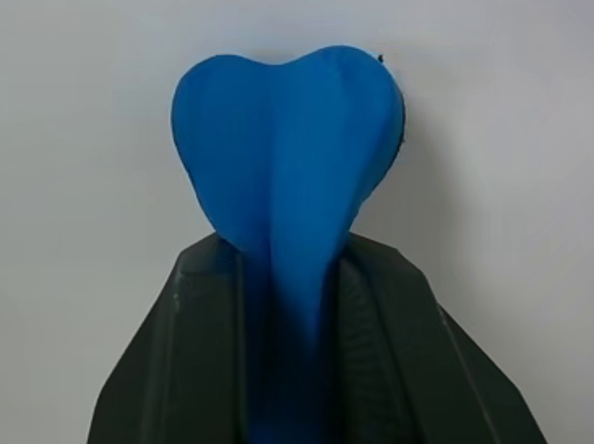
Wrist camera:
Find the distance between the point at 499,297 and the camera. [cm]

12.5 cm

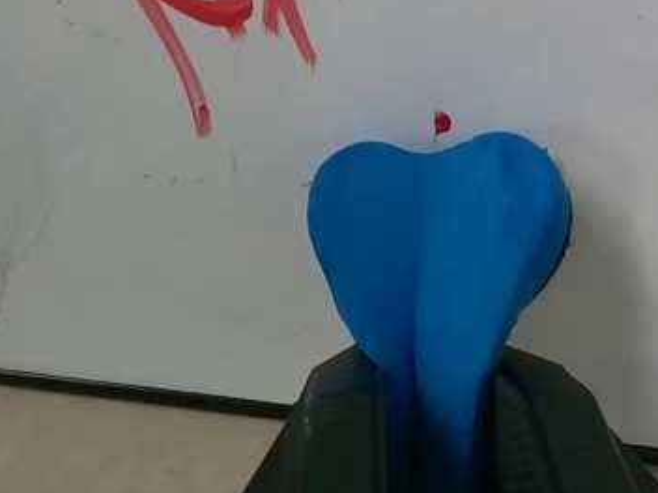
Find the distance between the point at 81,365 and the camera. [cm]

14.7 cm

